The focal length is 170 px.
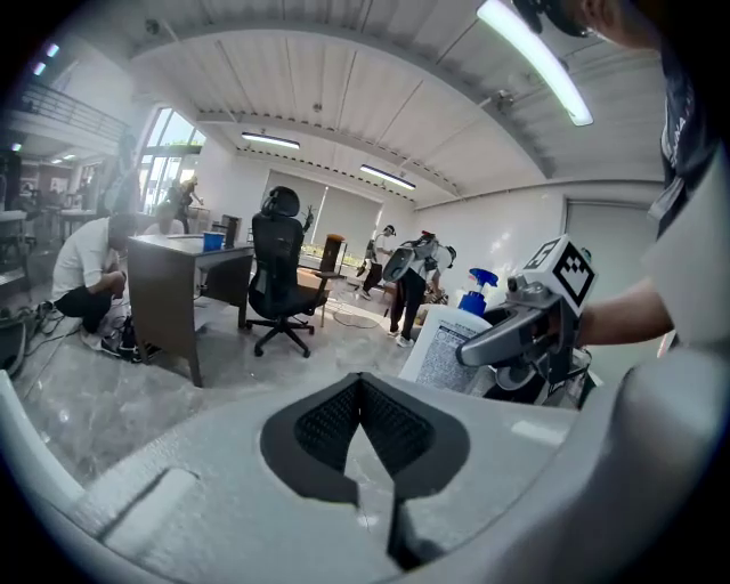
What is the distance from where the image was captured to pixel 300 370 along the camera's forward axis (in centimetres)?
115.1

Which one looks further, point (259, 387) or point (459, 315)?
point (259, 387)

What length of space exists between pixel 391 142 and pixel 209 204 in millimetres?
4723

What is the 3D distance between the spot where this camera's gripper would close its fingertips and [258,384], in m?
1.151

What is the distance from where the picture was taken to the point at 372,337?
200.3 cm

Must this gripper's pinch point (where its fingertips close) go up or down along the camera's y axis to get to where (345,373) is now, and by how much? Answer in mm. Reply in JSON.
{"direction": "down", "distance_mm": 614}

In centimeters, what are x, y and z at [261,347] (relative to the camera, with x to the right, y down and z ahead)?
(-80.2, 47.1, 122.7)

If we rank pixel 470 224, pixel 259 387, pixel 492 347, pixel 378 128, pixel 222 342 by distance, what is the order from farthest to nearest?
pixel 470 224 → pixel 378 128 → pixel 222 342 → pixel 259 387 → pixel 492 347

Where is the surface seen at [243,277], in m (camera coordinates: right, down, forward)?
(-0.970, -0.089, 1.248)

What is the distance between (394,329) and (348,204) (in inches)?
146.68

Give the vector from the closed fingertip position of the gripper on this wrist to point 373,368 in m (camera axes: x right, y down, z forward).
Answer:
(0.092, 0.646, 1.301)

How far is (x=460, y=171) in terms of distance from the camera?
2473 mm

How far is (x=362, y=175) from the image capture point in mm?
3918

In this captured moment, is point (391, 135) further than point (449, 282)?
No

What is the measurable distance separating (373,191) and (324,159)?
154.8cm

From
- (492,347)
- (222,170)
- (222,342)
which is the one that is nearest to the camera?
(492,347)

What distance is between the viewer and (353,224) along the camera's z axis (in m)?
4.629

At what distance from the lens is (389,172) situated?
3.359 metres

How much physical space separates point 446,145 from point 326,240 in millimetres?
3255

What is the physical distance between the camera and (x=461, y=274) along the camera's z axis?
2.896 meters

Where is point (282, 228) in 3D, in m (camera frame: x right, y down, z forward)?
(-0.473, -0.356, 0.939)

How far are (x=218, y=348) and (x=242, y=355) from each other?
198 mm

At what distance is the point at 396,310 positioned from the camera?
2203 millimetres

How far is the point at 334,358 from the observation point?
1406mm

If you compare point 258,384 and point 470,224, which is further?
point 470,224

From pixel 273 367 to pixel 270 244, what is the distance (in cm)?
84.3

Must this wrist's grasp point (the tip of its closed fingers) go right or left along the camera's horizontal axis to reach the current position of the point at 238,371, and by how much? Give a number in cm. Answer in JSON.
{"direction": "left", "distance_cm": 81.1}
